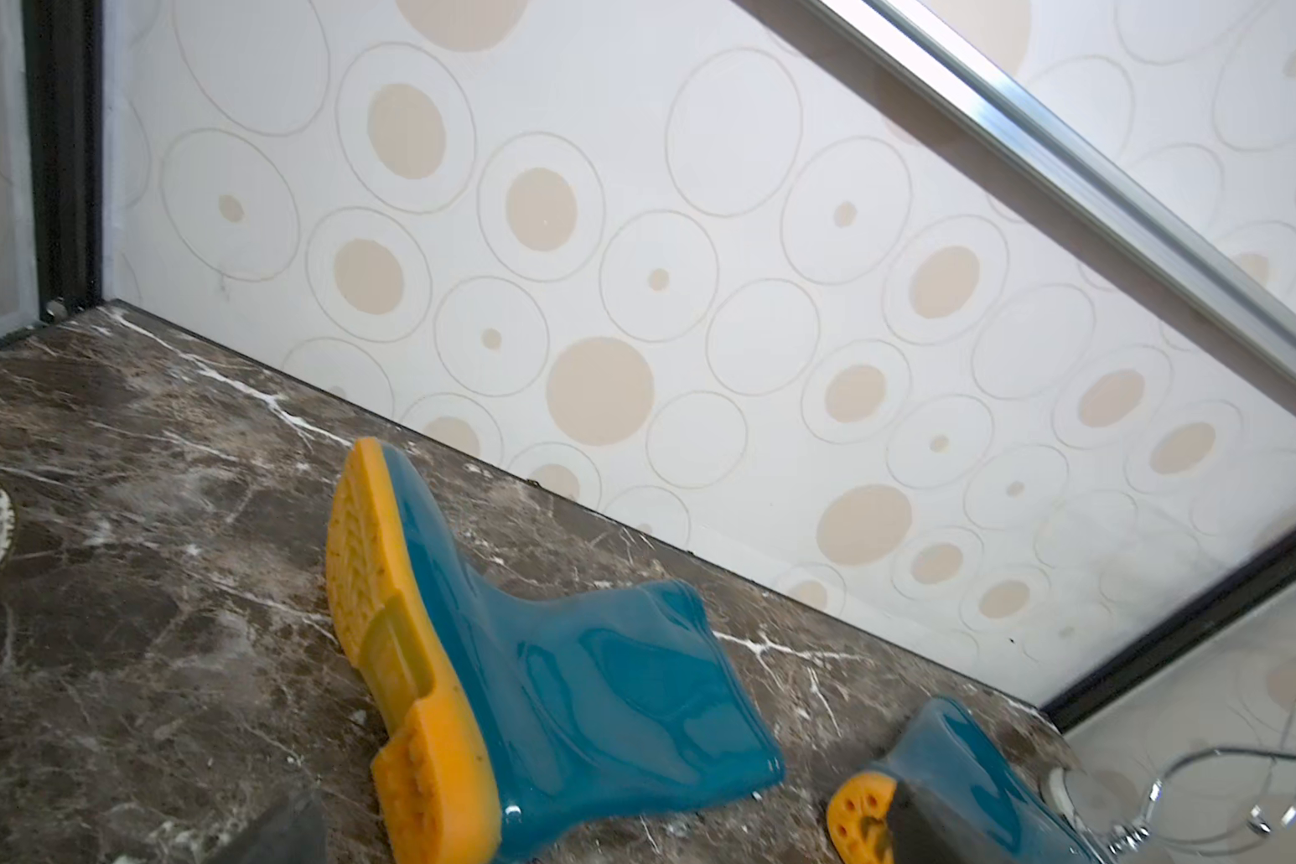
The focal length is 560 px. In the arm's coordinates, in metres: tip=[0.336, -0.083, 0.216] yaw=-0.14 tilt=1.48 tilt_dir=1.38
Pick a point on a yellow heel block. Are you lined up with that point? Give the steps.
Yellow heel block: pixel (433, 769)
Going straight down, the gripper lands: below the image
Error right in the image ≈ -0.003 m
Error up in the image ≈ 0.092 m
Image right, in the arm's axes = (cos(yaw), sin(yaw)) = (cos(-0.14), sin(-0.14)) = (0.990, -0.140)
Image up, in the arm's axes = (-sin(yaw), cos(yaw)) = (0.140, 0.990)
Move = error right * image right + error up * image up = -0.003 * (0.990, -0.140) + 0.092 * (0.140, 0.990) = (0.010, 0.091) m
New position = tip + move = (0.336, -0.083) + (0.010, 0.091) = (0.346, 0.008) m
Length of the move = sqrt(0.010^2 + 0.091^2) = 0.092 m
Lined up (within 0.02 m)? 0.092 >= 0.02, so no
